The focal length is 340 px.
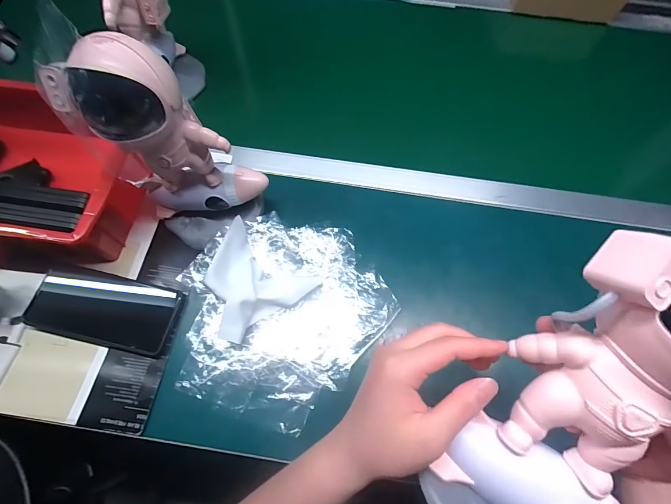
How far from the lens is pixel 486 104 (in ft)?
2.663

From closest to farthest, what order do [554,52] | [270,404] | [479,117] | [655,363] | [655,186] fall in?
[655,363], [270,404], [554,52], [479,117], [655,186]

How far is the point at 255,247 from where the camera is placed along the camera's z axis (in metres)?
0.426

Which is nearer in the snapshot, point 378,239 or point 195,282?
point 195,282

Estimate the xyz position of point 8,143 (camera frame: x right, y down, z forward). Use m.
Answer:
(-0.400, -0.133, 0.422)

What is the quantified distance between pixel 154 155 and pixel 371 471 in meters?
0.310

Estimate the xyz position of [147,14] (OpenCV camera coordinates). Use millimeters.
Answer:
(-226, -285, 412)

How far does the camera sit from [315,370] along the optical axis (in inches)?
15.07

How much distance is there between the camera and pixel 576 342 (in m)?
0.211

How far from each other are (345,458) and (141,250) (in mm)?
337

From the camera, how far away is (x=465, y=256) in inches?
17.71

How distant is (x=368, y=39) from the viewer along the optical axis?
729mm

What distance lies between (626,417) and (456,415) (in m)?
0.091

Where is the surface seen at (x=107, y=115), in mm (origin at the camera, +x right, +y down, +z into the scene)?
(-170, -102, 256)

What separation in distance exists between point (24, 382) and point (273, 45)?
0.689 m

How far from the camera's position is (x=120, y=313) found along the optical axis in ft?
1.697

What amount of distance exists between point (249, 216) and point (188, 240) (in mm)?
79

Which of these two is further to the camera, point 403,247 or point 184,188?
point 403,247

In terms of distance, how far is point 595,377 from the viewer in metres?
0.204

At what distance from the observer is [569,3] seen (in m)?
0.609

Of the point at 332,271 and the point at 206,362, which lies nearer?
the point at 206,362

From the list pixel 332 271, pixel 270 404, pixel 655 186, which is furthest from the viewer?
pixel 655 186

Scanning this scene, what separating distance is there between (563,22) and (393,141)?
0.390 meters
